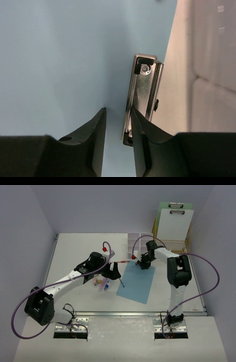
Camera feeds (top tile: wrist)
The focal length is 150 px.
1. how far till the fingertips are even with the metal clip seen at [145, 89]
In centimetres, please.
0.7
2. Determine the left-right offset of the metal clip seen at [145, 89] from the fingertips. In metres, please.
0.026 right
